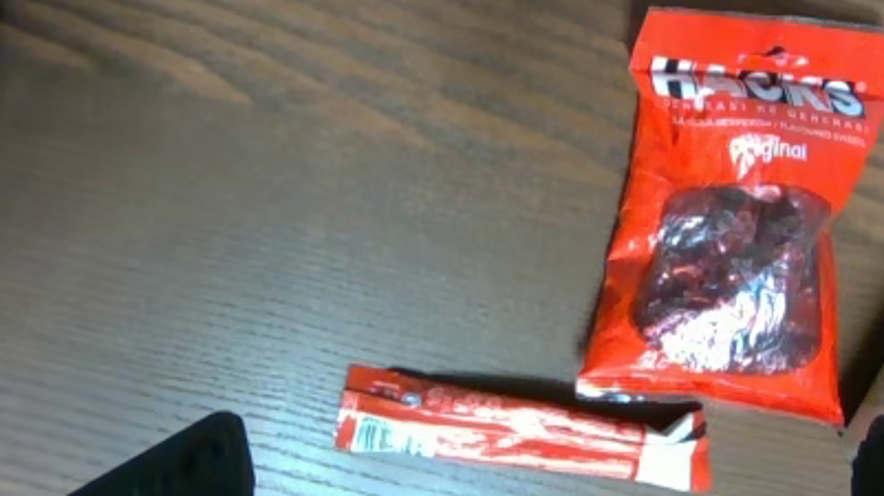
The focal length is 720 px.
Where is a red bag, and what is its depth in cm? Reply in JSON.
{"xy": [766, 89], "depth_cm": 27.8}
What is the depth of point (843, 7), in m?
0.315
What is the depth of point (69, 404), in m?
0.275
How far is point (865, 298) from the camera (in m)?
0.319
